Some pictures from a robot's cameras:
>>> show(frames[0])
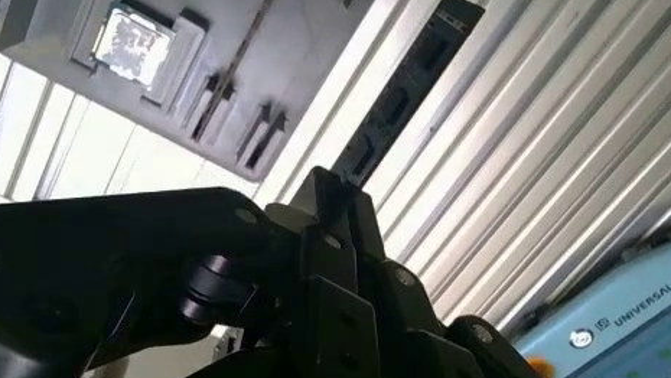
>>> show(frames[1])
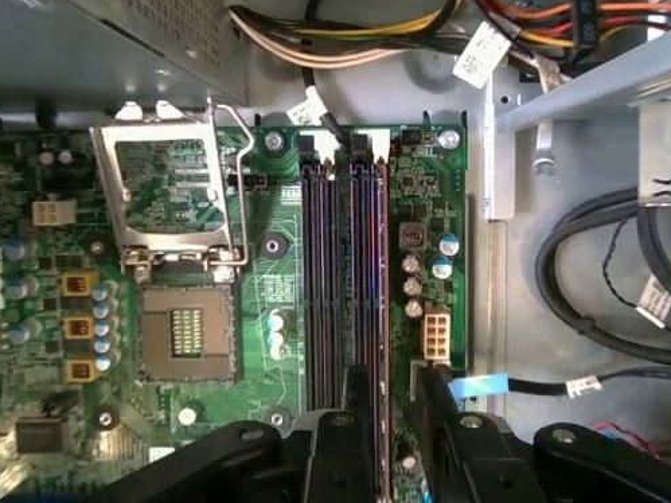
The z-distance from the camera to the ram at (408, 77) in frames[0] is 0.14 metres.
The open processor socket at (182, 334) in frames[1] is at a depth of 0.22 metres.
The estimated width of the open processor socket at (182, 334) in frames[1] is 0.04 metres.
